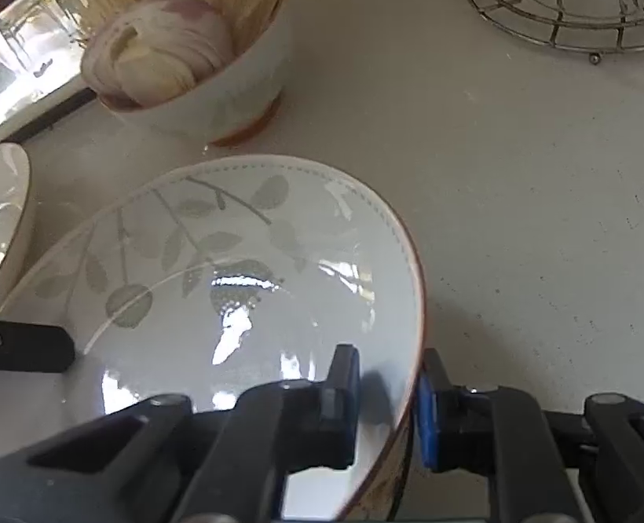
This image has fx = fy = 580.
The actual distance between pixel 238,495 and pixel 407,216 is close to 19.9 centimetres.
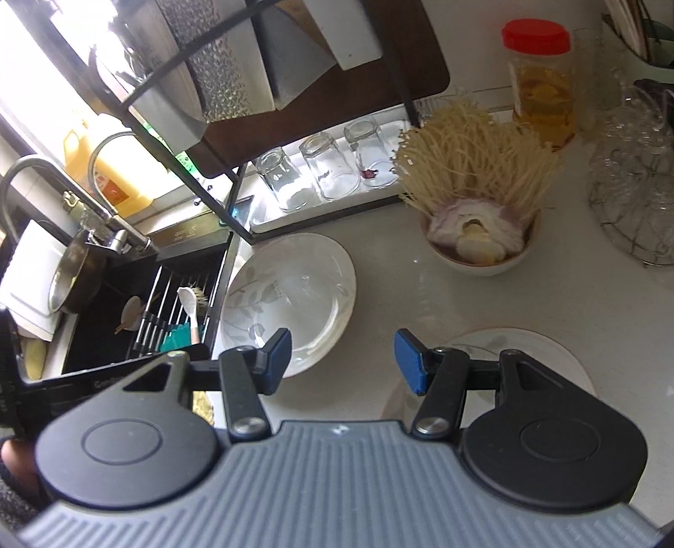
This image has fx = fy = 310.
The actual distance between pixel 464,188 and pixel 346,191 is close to 20.4 centimetres.
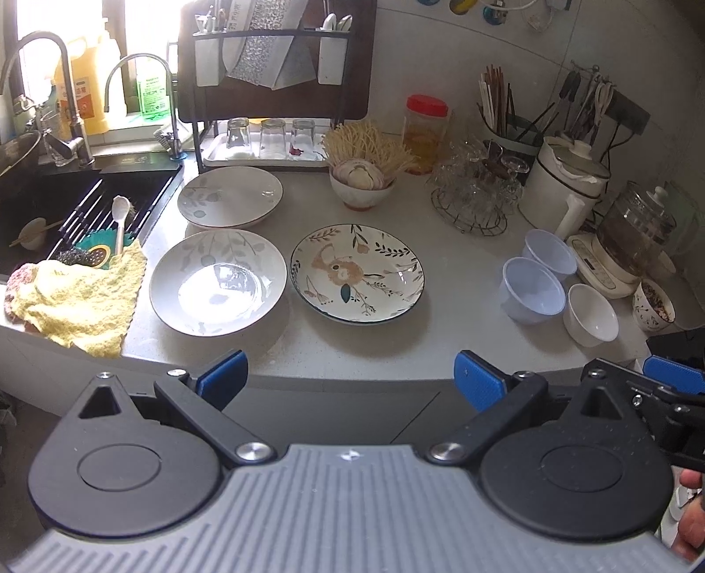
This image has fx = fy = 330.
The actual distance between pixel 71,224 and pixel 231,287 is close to 46.2 centimetres.
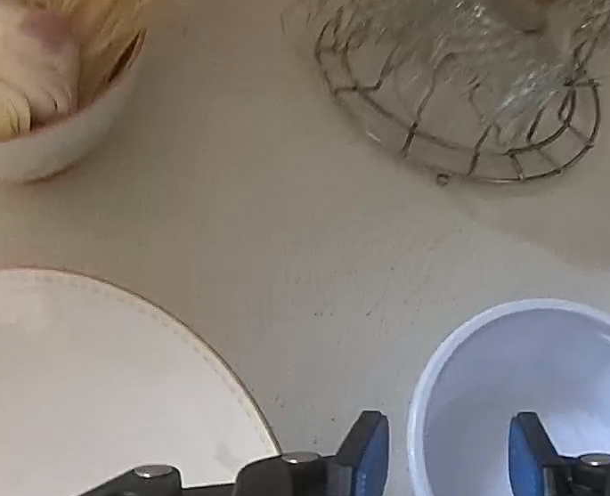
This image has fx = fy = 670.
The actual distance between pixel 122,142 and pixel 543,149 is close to 22.0 centimetres.
